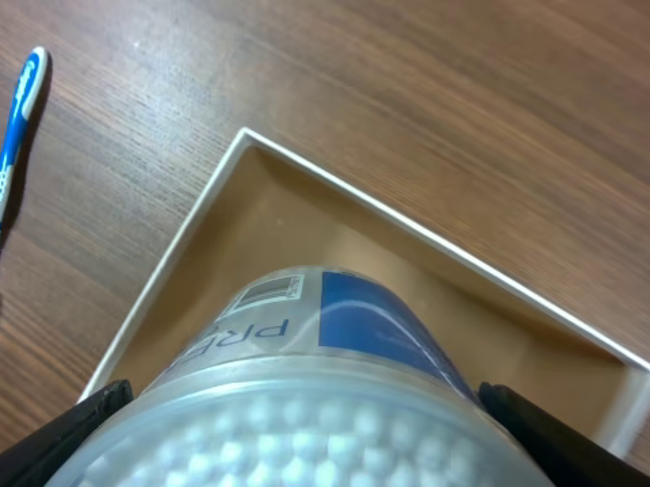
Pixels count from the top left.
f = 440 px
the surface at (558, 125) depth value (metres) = 0.273
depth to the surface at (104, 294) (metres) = 0.272
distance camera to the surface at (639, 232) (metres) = 0.269
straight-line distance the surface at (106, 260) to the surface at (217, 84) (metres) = 0.132
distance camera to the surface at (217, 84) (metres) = 0.278
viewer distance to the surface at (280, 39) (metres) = 0.279
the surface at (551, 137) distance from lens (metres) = 0.273
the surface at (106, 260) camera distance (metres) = 0.273
